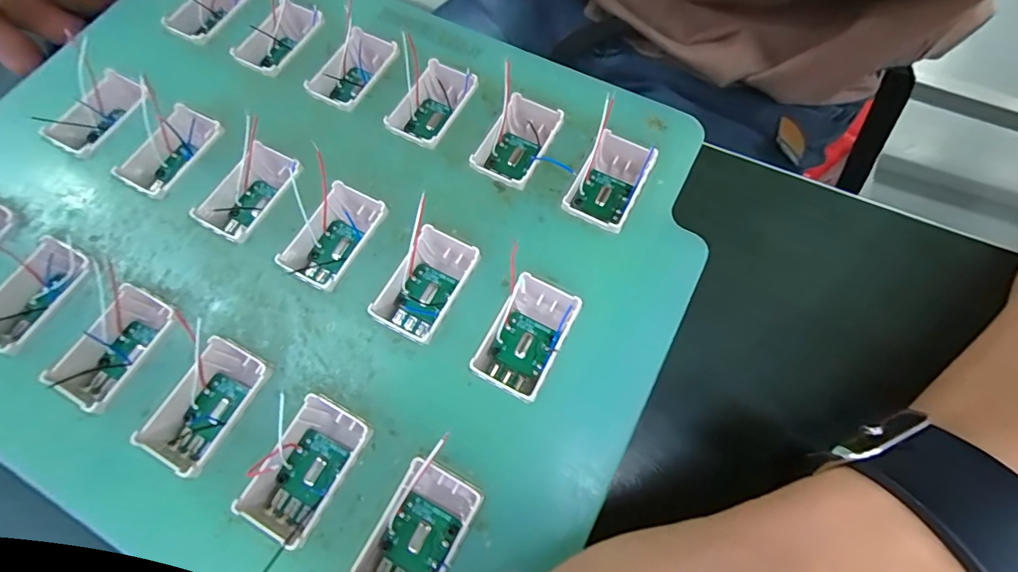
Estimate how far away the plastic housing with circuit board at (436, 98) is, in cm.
15.2
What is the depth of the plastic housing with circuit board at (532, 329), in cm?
12.4
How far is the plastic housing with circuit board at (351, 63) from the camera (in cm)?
15.8
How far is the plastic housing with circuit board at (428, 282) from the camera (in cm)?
13.2
